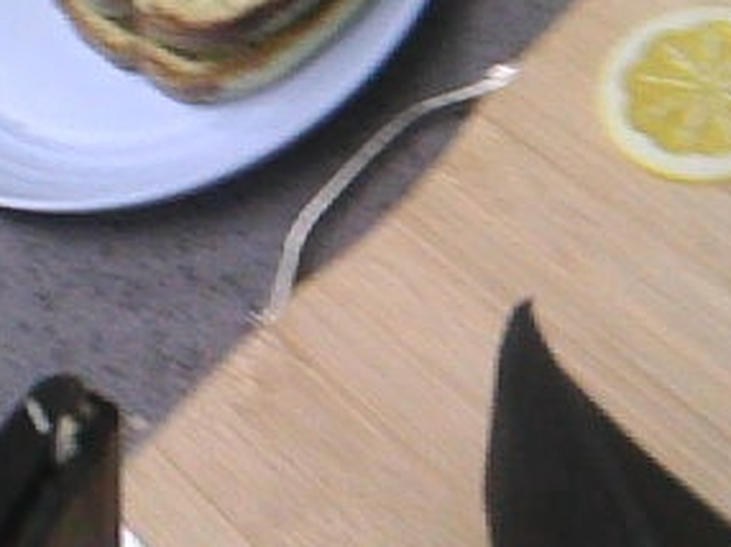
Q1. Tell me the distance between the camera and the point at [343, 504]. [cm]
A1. around 34.1cm

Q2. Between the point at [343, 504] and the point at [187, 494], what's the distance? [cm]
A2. around 4.3cm

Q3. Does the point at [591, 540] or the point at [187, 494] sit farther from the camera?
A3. the point at [187, 494]

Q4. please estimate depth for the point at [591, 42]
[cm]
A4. around 37.7cm

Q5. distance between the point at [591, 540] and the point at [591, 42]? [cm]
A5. around 30.7cm

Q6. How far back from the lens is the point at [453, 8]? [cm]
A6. around 41.0cm

